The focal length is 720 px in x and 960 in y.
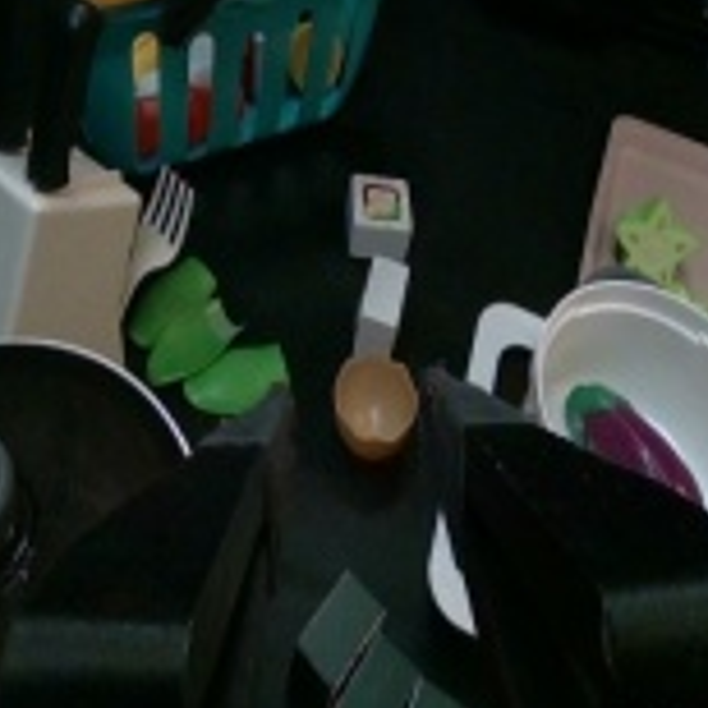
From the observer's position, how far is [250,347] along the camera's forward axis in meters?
0.40

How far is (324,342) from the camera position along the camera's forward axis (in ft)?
1.37

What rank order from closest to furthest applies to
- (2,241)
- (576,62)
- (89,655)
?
(89,655) < (2,241) < (576,62)

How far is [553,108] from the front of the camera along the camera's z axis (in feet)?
1.86

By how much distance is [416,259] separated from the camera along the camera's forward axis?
18.15 inches

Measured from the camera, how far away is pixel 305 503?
365 millimetres

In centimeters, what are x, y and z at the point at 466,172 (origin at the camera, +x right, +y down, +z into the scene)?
(7.9, -9.7, 51.1)

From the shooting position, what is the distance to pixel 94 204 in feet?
0.91

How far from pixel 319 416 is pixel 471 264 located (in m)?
0.14

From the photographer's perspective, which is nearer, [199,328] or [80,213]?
[80,213]

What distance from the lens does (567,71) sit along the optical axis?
0.59 metres

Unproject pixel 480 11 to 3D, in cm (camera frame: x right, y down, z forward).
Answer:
(10.9, -22.3, 61.6)

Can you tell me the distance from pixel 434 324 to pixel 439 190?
9.3 cm

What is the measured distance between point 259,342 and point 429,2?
1.055 ft

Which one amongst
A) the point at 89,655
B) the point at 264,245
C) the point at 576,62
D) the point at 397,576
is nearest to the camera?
the point at 89,655

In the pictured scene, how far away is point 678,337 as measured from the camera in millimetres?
357

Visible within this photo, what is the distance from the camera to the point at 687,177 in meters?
0.55

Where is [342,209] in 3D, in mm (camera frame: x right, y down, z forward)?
(-8, -72, 473)

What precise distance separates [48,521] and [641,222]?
0.40 metres

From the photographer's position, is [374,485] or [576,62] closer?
[374,485]

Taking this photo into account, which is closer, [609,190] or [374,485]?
[374,485]

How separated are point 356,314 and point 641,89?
325 millimetres

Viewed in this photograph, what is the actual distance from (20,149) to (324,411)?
0.619ft
